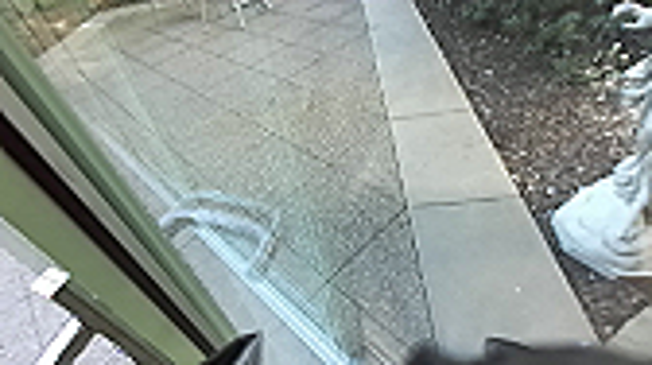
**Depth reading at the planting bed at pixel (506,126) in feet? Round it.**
6 feet

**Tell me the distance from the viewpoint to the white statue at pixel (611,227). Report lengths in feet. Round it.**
3 feet

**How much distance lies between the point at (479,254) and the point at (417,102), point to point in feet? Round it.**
3 feet

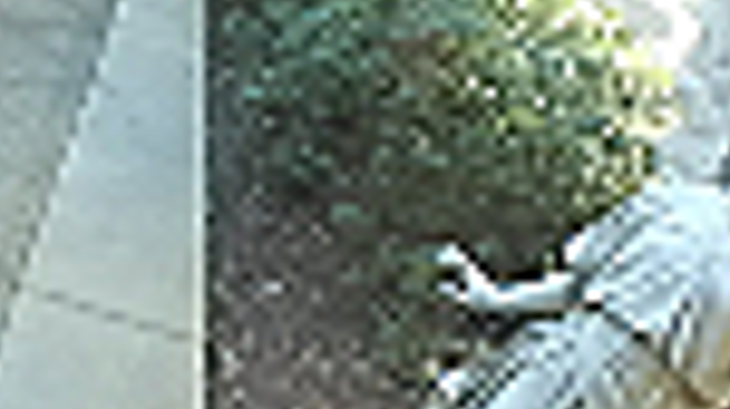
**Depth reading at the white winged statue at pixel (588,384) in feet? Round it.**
3 feet

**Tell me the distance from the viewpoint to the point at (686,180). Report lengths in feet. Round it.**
4 feet

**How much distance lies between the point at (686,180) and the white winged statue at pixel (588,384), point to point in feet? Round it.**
1 foot

